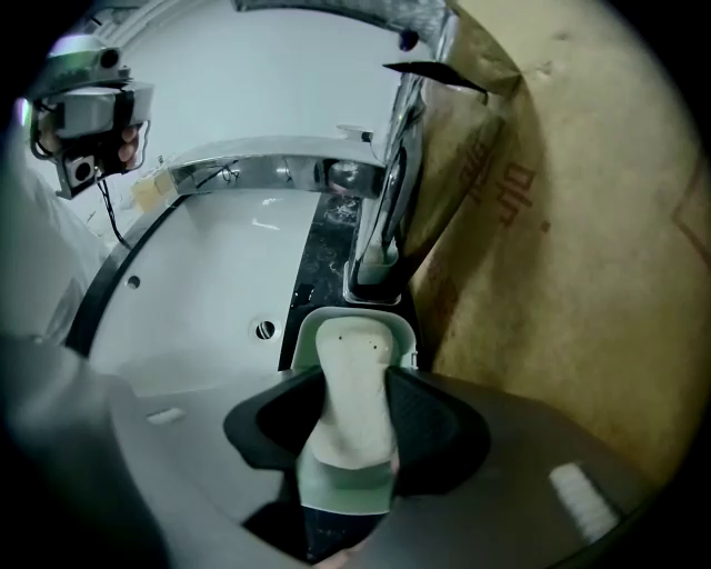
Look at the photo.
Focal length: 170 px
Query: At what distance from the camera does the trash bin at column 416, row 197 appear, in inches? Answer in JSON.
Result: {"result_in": null}
